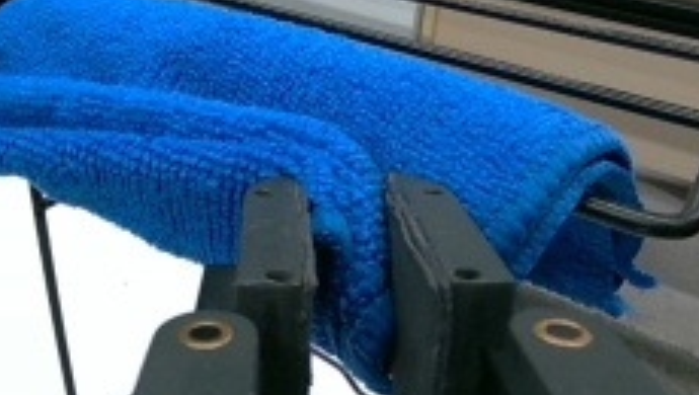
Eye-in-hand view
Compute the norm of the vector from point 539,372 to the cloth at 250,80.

9.8 cm

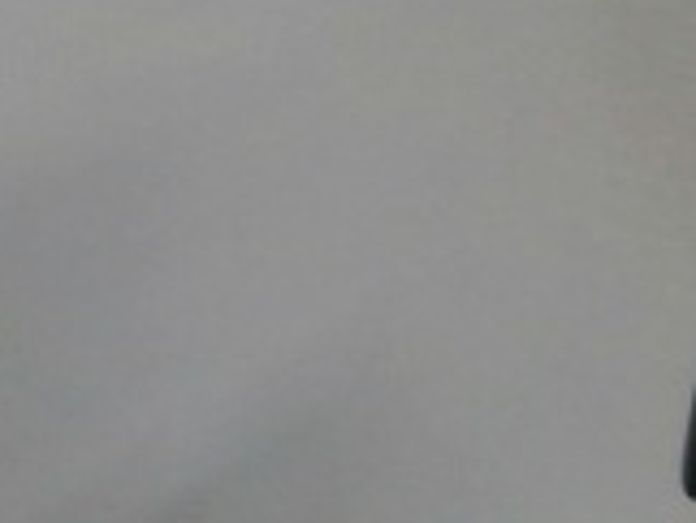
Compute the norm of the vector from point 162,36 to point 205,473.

11.4 cm

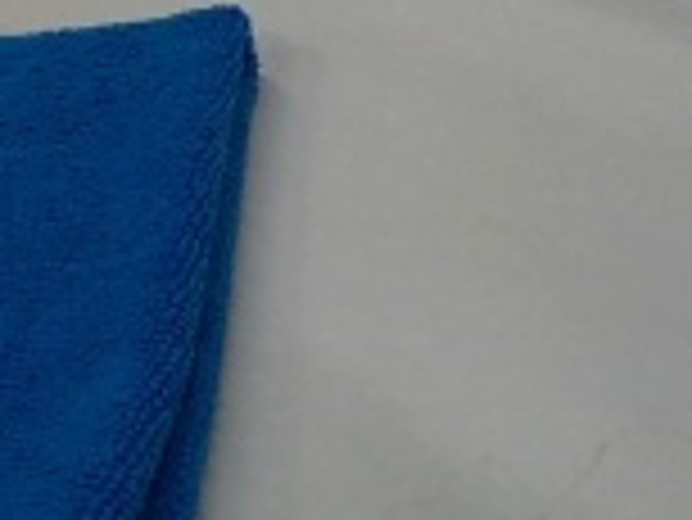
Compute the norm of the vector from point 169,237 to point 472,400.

6.3 cm

